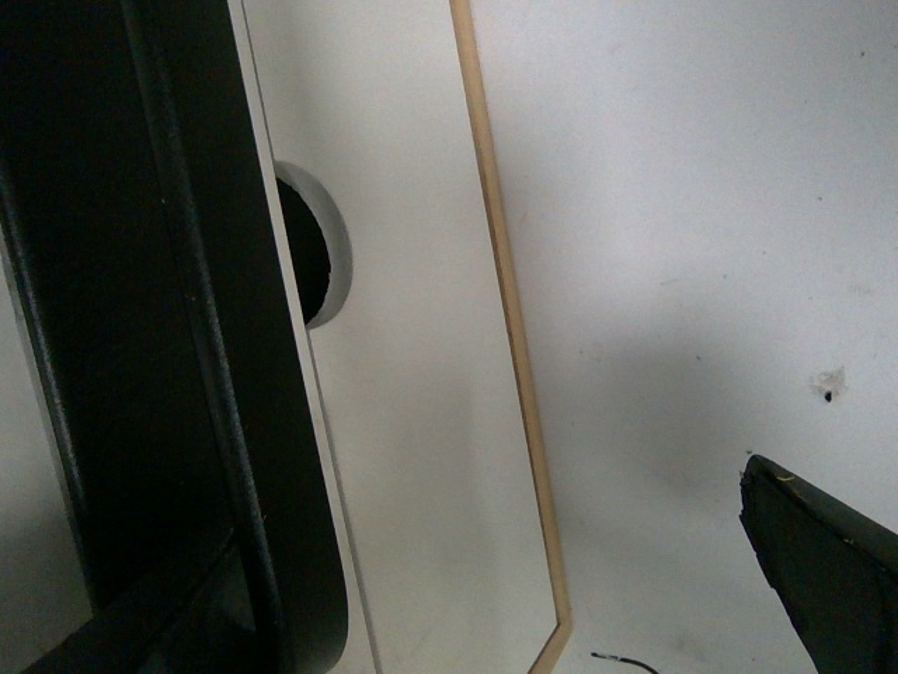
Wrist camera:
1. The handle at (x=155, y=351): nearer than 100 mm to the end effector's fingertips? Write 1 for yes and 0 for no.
1
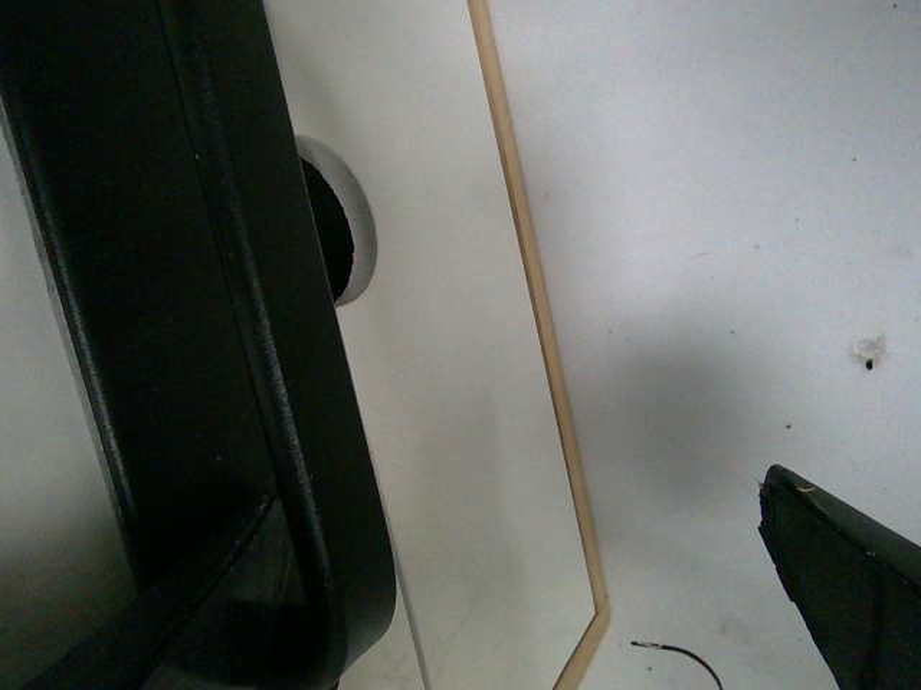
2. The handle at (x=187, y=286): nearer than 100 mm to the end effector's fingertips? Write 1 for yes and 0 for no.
1
